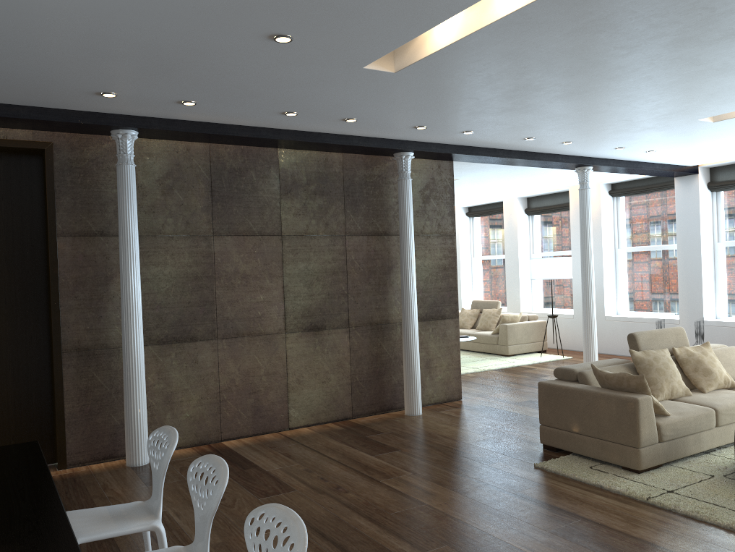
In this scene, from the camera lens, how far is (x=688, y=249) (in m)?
9.86

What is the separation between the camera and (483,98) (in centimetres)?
530

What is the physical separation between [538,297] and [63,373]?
965 cm

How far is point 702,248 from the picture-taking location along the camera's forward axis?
382 inches

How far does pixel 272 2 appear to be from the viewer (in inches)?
130

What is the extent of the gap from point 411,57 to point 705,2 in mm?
1770

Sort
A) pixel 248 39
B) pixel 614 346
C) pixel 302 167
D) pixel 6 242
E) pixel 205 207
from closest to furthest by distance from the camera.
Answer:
1. pixel 248 39
2. pixel 6 242
3. pixel 205 207
4. pixel 302 167
5. pixel 614 346

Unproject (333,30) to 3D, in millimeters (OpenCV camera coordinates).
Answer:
(-196, -1418, 3710)

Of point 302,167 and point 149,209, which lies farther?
point 302,167

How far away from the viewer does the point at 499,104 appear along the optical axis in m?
5.53

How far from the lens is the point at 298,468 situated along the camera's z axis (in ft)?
17.4

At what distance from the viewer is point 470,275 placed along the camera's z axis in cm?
1470

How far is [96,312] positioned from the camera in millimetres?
5663

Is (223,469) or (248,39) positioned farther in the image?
(248,39)

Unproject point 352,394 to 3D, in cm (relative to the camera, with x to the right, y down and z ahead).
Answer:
(-17, 129, 700)

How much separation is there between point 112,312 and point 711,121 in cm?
617

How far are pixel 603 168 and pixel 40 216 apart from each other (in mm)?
6961

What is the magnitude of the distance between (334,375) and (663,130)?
14.5ft

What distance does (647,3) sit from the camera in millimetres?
3484

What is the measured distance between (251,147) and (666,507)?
475 centimetres

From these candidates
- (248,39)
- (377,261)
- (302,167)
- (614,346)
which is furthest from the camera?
(614,346)

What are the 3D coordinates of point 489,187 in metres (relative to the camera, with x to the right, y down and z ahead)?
(2.14, -1.55, 11.25)

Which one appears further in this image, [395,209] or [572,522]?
[395,209]
